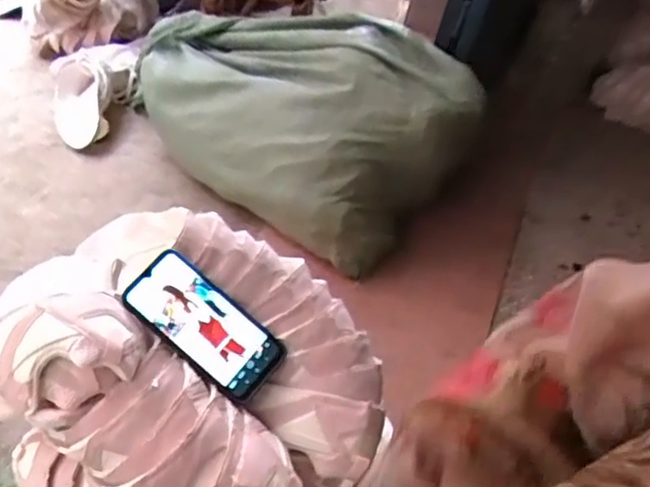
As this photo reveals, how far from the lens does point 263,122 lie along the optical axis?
124.0 cm

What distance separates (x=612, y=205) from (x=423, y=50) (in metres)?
0.662

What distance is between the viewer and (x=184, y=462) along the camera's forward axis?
526mm

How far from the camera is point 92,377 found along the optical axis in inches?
21.39

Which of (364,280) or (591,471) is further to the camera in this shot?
(364,280)

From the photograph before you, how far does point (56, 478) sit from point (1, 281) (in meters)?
0.618

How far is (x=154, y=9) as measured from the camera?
210.6cm

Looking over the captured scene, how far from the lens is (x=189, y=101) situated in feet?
4.431

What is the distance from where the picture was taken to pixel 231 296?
0.642 m

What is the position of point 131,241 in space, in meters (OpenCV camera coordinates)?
(-0.247, -0.003, 0.781)

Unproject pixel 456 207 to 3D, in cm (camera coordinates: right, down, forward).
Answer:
(28.2, -7.5, 141.5)

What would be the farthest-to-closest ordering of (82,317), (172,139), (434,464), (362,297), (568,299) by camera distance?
(172,139)
(362,297)
(82,317)
(568,299)
(434,464)

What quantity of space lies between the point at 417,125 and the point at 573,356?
37.54 inches

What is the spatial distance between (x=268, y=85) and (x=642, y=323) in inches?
42.75

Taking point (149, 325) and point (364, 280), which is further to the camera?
point (364, 280)

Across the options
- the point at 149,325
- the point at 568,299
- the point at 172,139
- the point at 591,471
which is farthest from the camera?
the point at 172,139

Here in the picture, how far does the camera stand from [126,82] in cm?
169.0

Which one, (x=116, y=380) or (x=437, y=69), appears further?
(x=437, y=69)

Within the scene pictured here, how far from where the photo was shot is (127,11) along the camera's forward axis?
1.899 metres

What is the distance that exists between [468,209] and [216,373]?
0.949 m

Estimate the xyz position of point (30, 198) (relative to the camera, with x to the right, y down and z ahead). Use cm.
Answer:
(-67.9, -10.6, 139.3)

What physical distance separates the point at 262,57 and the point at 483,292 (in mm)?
679

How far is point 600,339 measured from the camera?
29.2 centimetres
